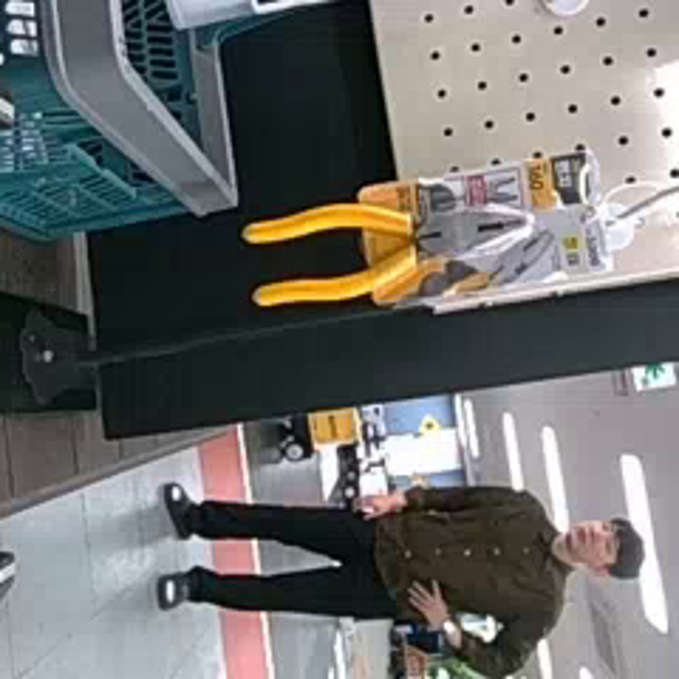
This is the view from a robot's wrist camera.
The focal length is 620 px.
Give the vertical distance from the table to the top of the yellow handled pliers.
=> Its top is 0.258 m up.
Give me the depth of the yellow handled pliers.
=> It's about 0.347 m away.
